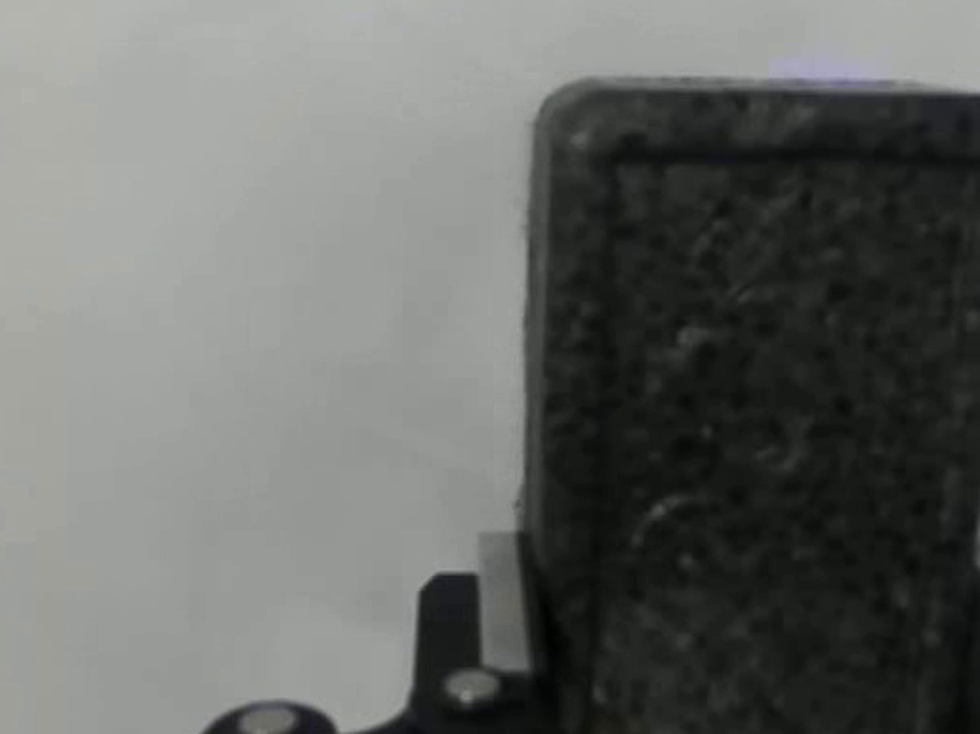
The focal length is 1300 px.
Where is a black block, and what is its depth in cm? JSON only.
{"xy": [780, 471], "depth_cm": 14.1}
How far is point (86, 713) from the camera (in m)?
0.19
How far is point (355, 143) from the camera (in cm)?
17.6
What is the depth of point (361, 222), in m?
0.18
